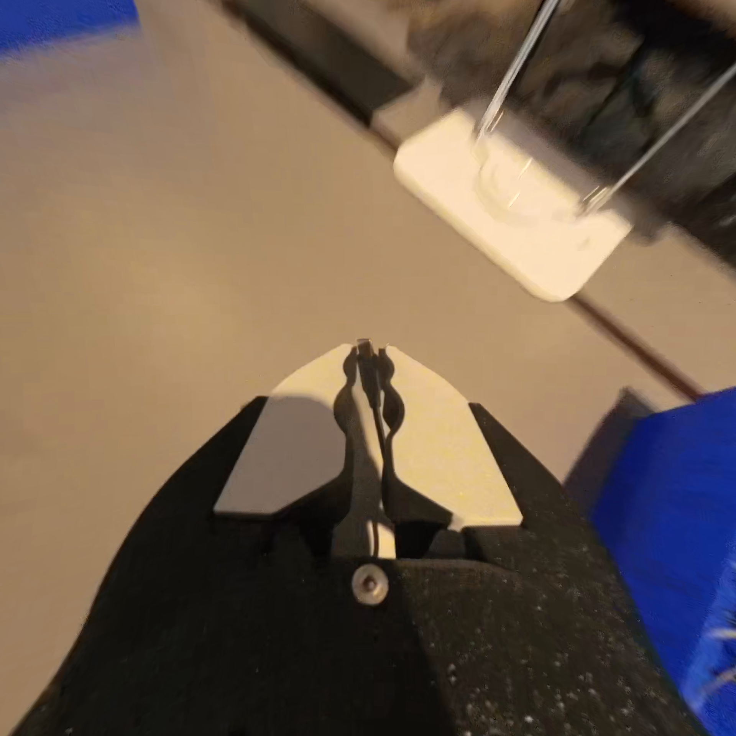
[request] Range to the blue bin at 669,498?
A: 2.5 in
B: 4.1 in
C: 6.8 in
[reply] C
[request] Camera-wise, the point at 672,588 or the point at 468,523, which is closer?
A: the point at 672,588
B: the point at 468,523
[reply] B
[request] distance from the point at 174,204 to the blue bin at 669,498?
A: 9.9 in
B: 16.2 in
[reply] B
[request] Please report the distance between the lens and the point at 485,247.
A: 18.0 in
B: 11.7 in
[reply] B
